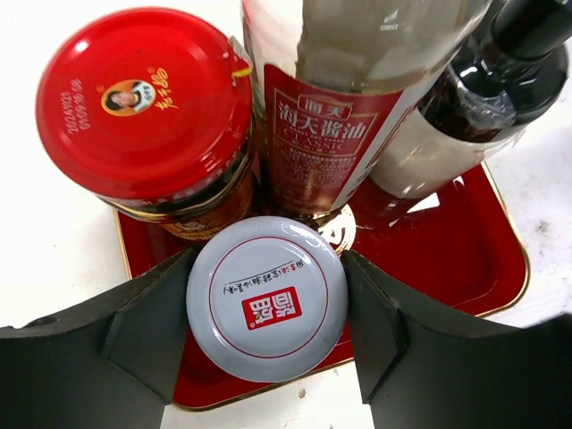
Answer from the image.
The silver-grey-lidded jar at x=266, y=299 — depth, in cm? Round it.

Somewhere near 11 centimetres.

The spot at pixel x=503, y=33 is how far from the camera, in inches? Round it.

Maybe 5 inches.

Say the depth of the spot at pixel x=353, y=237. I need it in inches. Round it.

I'd say 9 inches.

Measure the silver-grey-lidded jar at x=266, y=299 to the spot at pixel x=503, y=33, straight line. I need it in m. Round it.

Just about 0.12 metres.

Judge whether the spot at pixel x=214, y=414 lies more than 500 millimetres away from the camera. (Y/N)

N.

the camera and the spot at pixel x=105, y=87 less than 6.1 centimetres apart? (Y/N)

N.

